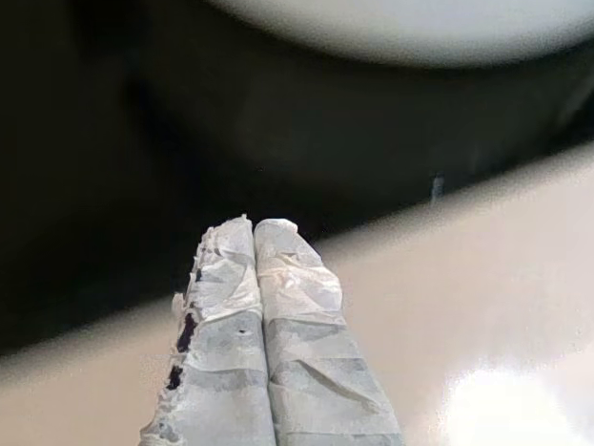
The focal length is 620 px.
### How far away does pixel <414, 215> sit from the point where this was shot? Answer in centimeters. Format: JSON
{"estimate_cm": 29.8}

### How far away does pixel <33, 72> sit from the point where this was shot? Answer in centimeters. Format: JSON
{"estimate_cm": 30.0}

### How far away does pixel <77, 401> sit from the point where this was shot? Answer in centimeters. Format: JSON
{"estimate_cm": 22.0}

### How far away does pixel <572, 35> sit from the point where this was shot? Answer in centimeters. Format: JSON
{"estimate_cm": 35.8}

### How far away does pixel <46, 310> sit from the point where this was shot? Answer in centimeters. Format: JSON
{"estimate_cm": 23.7}

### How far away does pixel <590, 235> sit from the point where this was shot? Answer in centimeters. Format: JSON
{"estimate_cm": 31.1}

